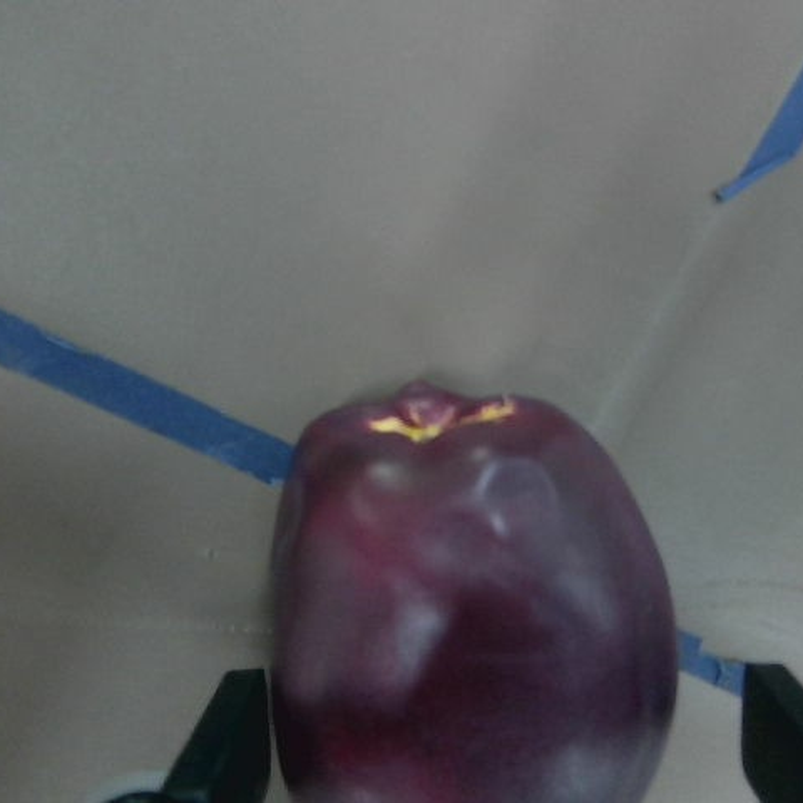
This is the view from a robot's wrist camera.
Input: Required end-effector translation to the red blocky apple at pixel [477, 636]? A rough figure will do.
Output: The arm brings its fingertips to the red blocky apple at pixel [477, 636] by translating the gripper 5 millimetres left, 15 millimetres up and 11 millimetres back.
